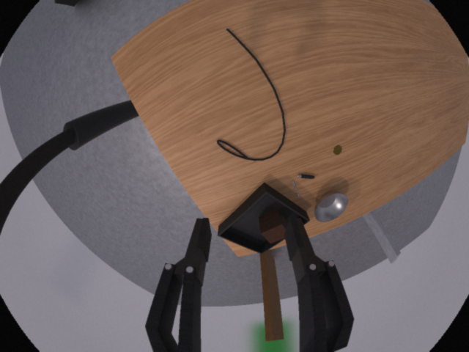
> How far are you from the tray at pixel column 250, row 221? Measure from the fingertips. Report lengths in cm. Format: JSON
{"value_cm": 32.2}
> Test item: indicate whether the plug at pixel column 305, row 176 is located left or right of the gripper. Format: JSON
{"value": "right"}
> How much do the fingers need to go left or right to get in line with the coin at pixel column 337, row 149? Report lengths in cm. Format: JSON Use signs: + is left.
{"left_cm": -22.3}
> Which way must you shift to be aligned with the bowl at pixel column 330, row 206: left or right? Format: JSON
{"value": "right"}
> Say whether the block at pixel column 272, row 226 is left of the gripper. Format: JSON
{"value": false}
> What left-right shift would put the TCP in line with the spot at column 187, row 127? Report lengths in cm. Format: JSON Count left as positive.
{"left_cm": 11.4}
